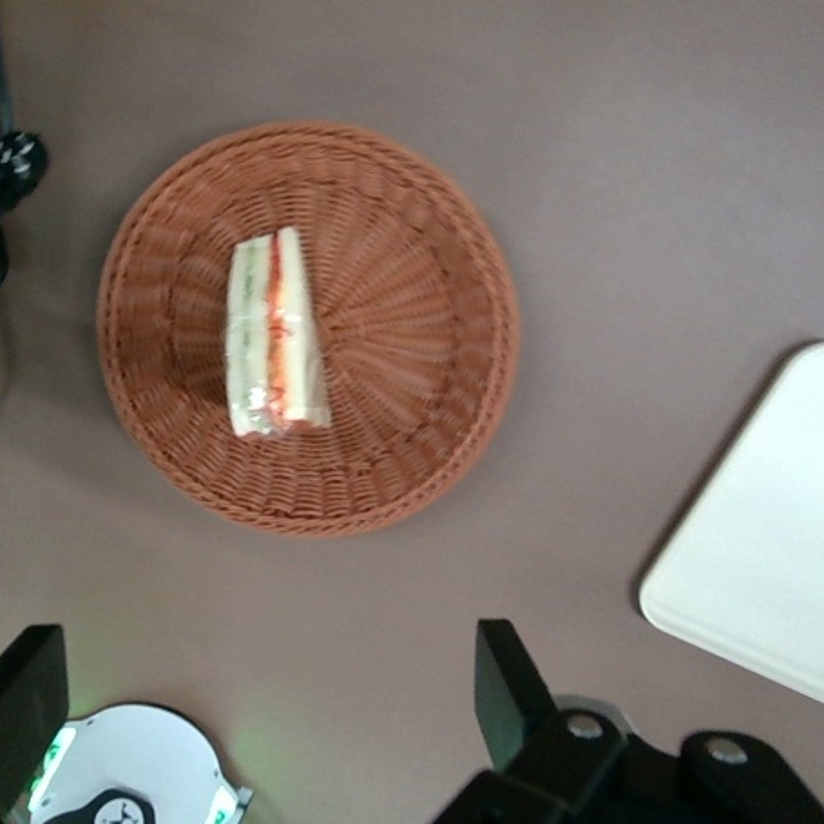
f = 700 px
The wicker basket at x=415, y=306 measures 29.0 centimetres across.
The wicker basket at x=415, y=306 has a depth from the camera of 51.3 centimetres.
